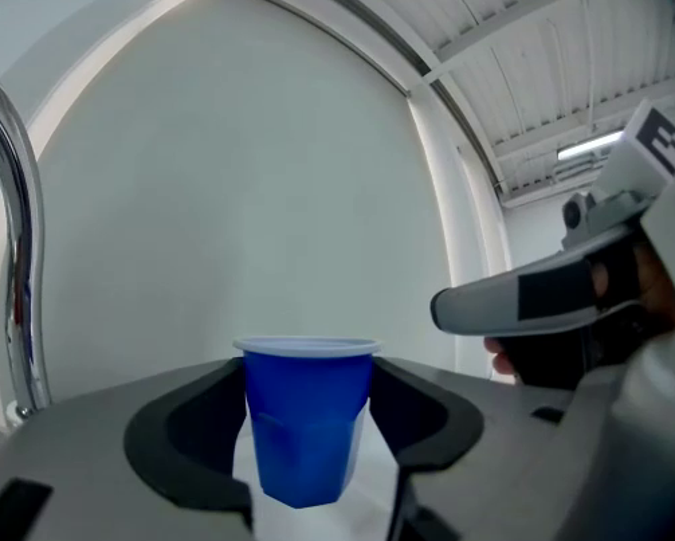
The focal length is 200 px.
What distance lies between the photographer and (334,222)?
509mm

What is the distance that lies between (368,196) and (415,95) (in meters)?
1.358

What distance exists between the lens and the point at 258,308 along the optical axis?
343mm

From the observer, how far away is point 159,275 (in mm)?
238

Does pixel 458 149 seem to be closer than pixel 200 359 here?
No

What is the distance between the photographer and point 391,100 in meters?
1.045

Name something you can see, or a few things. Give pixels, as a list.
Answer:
- blue plastic cup (303, 420)
- chrome faucet (14, 226)

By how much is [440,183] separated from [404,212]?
58.1 centimetres

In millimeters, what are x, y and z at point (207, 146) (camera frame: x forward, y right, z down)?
(309, -251, -246)

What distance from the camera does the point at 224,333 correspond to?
11.64 inches

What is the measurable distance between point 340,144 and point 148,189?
1.821 ft

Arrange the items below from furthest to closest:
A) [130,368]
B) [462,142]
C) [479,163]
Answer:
1. [479,163]
2. [462,142]
3. [130,368]

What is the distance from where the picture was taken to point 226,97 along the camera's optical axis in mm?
343

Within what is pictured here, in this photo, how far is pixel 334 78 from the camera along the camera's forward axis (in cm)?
67.5

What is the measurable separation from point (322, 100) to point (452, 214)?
901 mm

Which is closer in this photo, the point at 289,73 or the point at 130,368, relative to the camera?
the point at 130,368

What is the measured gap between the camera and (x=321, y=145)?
528 mm

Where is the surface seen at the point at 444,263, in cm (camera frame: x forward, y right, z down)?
(100.3, 55.3, -3.1)
